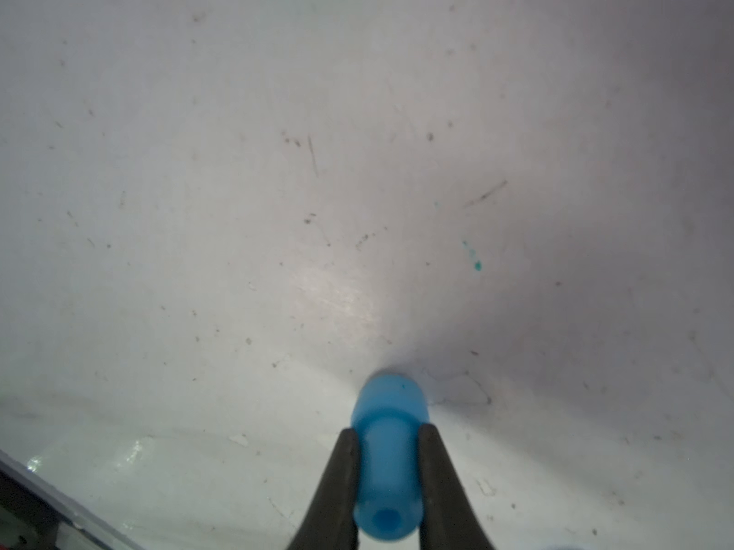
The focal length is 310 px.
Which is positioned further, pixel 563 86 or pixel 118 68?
pixel 118 68

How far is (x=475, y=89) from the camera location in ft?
0.230

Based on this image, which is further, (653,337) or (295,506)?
(295,506)

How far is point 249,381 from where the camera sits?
112 mm

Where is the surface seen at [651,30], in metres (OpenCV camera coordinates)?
(0.059, -0.047, 0.059)

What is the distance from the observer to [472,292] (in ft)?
0.273

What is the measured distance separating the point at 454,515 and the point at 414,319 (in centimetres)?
4.3

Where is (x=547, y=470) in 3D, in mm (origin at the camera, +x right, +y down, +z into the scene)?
(56, 56, 92)

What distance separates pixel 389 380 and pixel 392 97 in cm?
7.4

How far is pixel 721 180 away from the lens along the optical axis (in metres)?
0.062

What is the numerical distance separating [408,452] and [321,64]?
0.315 ft

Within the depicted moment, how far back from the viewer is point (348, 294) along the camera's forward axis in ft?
0.305

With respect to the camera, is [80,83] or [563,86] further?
[80,83]

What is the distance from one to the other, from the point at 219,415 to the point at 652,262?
144mm

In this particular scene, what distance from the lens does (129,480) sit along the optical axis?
0.146 metres

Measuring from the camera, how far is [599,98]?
0.064 meters

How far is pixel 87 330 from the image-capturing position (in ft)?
0.412
